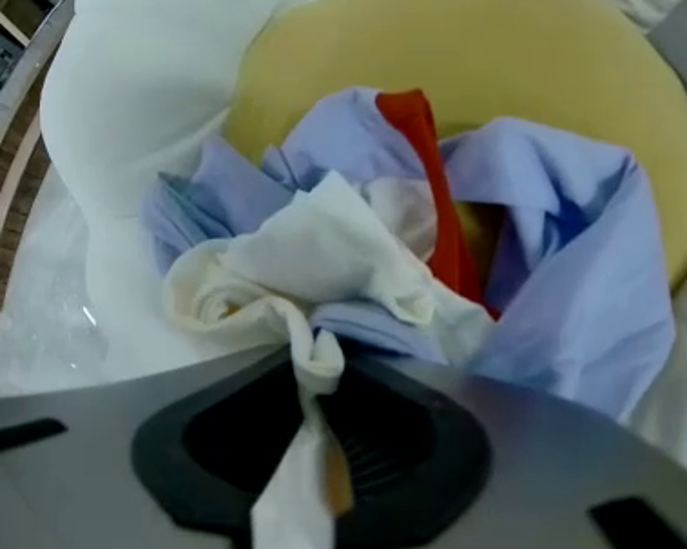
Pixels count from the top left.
Operator: Tell me the distance from the camera to the spot at (151,165). I need it in centimeters. Tell me briefly.
Robot: Around 15.3 centimeters.
Operator: Please give distance of the spot at (388,294) from the red strip seen at (443,203). I need it in centimeters. Tell me briefly.
Robot: About 4.3 centimeters, straight-line.
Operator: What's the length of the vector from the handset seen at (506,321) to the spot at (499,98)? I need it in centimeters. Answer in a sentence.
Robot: I don't see any handset in this image.
Operator: What depth would a depth sensor at the camera report for the spot at (75,144)? I need it in centimeters. Answer in a sentence.
Robot: It's about 13.8 centimeters away.
